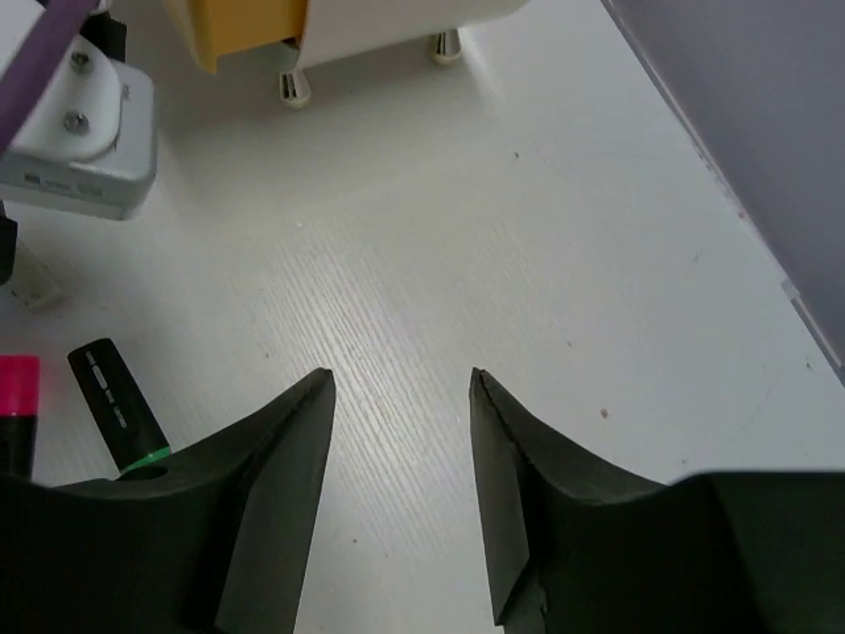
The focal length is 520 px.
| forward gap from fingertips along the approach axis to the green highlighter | 5.0 centimeters |
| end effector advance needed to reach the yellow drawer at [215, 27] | 17.0 centimeters |
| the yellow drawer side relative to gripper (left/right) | left |
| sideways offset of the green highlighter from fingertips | 15.4 centimeters left |
